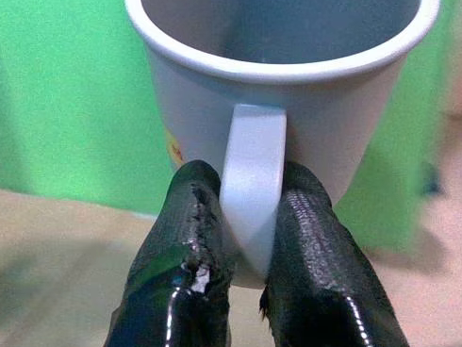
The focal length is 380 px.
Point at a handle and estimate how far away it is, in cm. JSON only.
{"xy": [251, 176], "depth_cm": 7.5}
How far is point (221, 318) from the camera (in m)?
0.062
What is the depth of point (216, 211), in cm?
7.0
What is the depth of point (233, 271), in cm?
7.5
